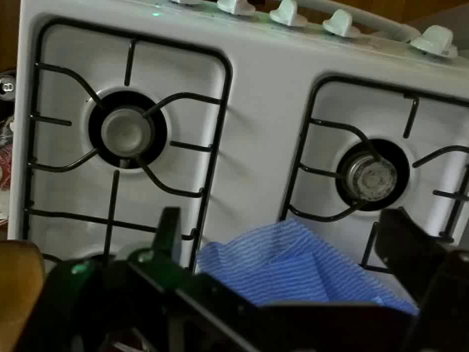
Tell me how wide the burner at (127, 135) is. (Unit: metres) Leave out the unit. 0.100
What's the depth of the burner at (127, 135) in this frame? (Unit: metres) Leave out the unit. 0.460
